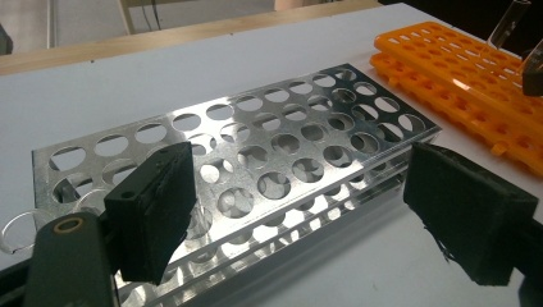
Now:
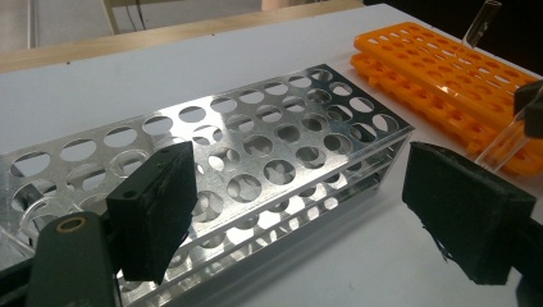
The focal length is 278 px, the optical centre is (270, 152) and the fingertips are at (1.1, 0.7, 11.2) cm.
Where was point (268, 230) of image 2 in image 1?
[290, 230]
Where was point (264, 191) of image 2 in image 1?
[293, 188]
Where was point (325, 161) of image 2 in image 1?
[353, 160]
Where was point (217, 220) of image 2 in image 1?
[247, 217]
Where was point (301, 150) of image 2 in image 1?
[328, 149]
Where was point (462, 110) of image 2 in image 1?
[487, 111]
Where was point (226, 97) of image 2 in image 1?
[251, 96]
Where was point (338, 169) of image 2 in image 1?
[364, 169]
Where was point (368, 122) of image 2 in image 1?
[394, 122]
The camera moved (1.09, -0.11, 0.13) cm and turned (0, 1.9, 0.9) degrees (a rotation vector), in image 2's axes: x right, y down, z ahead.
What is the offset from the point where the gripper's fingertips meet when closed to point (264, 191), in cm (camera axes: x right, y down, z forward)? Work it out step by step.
In image 1: (293, 188)
Lens distortion: small
Corrected for the turn = (293, 188) rotated by (0, -1.9, -0.9) degrees = (284, 188)
Disparity in x = 284 - 264 = 20 px
Pixels from centre = 284 - 270 = 14 px
Depth = (focal length × move right - pixels from centre × move ahead) / disparity = (278 × 1.09 - 14 × 0.13) / 20 = (303.02 - 1.82) / 20 = 301.2 / 20 = 15.1 cm
Right of the camera = (x - centre x) × depth / focal length = (264 - 270) × 15.1 / 278 = -0.3 cm
Down from the camera = (y - centre y) × depth / focal length = (191 - 152) × 15.1 / 278 = 2.1 cm
From the fingertips = (right, down, depth) - fingertips = (-0.3, 2.1, 15.1) - (1.1, 0.7, 11.2) = (-1.4, 1.4, 3.9) cm
Would closing now pinch that exact spot? no
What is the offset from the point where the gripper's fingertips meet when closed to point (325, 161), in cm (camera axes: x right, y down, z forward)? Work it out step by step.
In image 1: (353, 160)
Lens distortion: small
Corrected for the turn = (353, 160) rotated by (0, -1.9, -0.9) degrees = (343, 159)
Disparity in x = 343 - 325 = 18 px
Pixels from centre = 343 - 270 = 73 px
Depth = (focal length × move right - pixels from centre × move ahead) / disparity = (278 × 1.09 - 73 × 0.13) / 18 = (303.02 - 9.49) / 18 = 293.53 / 18 = 16.3 cm
Right of the camera = (x - centre x) × depth / focal length = (325 - 270) × 16.3 / 278 = 3.2 cm
Down from the camera = (y - centre y) × depth / focal length = (161 - 152) × 16.3 / 278 = 0.5 cm
From the fingertips = (right, down, depth) - fingertips = (3.2, 0.5, 16.3) - (1.1, 0.7, 11.2) = (2.1, -0.2, 5.1) cm
Would closing now pinch that exact spot? no
